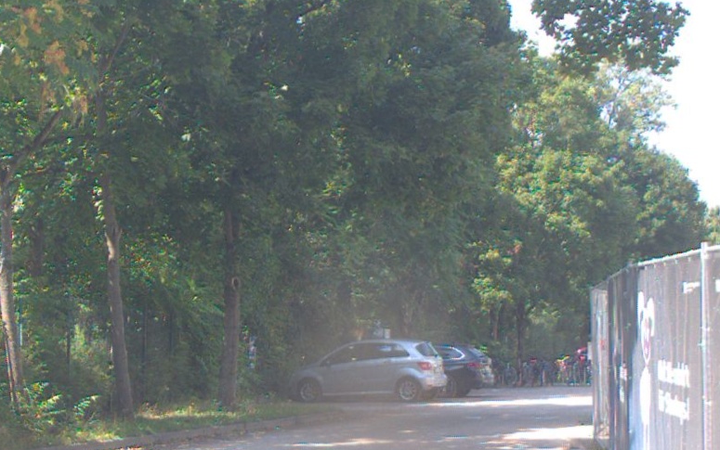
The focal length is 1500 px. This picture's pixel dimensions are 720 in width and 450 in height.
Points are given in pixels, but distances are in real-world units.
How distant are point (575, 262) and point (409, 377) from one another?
26889 mm

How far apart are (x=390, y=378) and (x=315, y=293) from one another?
2.90 metres

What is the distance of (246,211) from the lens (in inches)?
997

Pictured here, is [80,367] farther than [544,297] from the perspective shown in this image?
No

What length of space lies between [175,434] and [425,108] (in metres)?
8.47

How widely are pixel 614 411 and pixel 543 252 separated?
51920mm

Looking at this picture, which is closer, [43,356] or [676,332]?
[676,332]

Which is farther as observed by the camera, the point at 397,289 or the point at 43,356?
the point at 397,289

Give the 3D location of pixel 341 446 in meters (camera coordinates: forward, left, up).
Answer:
(20.01, 0.25, -2.83)

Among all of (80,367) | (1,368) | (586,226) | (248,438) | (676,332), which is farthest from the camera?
(586,226)

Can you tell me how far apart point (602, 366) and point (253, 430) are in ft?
22.9

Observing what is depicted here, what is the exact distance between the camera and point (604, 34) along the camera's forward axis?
1813 cm

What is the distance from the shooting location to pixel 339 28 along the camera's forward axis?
87.5 ft

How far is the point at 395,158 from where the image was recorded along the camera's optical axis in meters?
27.4

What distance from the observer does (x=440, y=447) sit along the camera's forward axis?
1967 cm

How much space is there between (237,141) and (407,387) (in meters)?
16.8

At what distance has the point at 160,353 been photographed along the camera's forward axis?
104 feet

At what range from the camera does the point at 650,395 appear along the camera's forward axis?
12.0m

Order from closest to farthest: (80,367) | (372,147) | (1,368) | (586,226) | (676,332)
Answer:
(676,332), (1,368), (80,367), (372,147), (586,226)

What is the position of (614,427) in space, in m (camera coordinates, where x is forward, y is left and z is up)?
(16.52, -2.74, -2.10)

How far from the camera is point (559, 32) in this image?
17.9 meters

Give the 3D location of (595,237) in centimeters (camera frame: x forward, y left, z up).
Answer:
(6362, -967, -52)

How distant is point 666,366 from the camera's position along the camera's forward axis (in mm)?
11217
